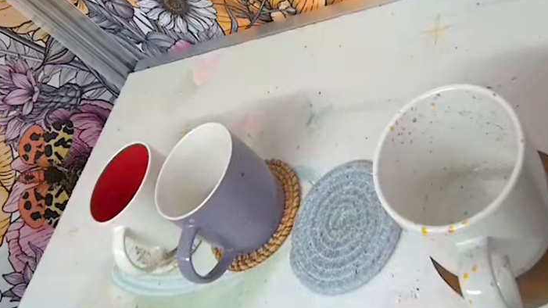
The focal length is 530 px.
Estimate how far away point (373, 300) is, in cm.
39.6
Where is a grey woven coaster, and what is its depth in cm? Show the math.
Location: (343, 240)
Opposite edges: (317, 181), (361, 284)
Span in the image = √((361 - 317)² + (284 - 181)²) = 112 px
Physical span ≈ 9.9 cm
Distance from the camera = focal length × physical span / span in the image = 530 × 9.9 / 112 = 46.8 cm
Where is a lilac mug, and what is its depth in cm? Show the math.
Location: (218, 191)
Opposite edges: (173, 148), (248, 252)
Span in the image = √((248 - 173)² + (252 - 148)²) = 128 px
Physical span ≈ 11.2 cm
Distance from the camera = focal length × physical span / span in the image = 530 × 11.2 / 128 = 46.4 cm
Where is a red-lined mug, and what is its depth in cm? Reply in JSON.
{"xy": [145, 237], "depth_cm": 50.6}
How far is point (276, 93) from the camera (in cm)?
59.7
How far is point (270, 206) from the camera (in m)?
0.469
